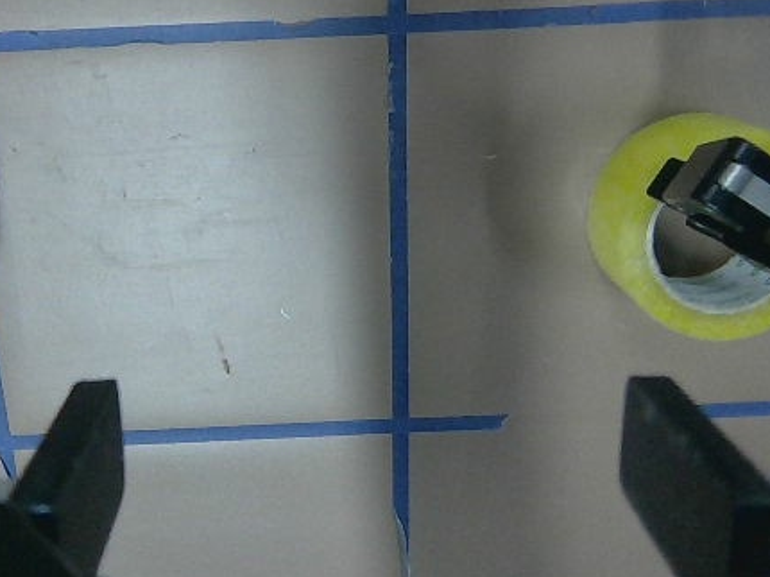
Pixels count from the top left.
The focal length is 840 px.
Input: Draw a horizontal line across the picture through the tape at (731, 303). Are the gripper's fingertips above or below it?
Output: Below
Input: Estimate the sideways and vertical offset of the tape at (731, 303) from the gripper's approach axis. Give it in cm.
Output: Right 19.7 centimetres; down 7.2 centimetres
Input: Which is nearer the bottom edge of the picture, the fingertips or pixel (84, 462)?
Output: Pixel (84, 462)
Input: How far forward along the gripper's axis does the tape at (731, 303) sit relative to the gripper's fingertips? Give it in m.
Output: 0.263 metres
